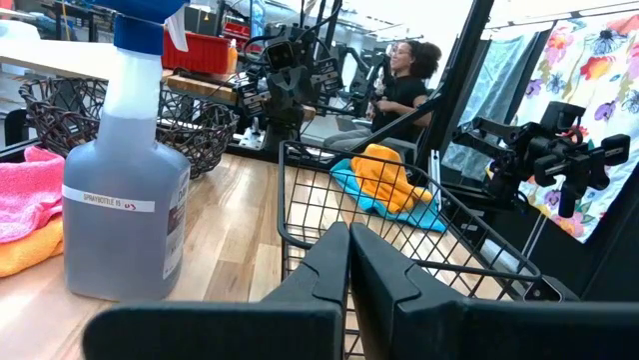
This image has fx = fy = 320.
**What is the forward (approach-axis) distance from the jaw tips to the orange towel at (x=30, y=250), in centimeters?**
roughly 16.5 centimeters

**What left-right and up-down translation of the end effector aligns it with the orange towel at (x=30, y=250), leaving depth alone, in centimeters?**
left 28.7 centimeters, down 10.8 centimeters

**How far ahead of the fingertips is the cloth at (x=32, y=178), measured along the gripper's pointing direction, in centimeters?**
roughly 25.4 centimeters

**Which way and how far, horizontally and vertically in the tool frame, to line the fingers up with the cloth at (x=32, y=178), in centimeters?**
left 34.8 centimeters, down 6.7 centimeters

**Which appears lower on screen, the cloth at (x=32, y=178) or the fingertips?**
the fingertips

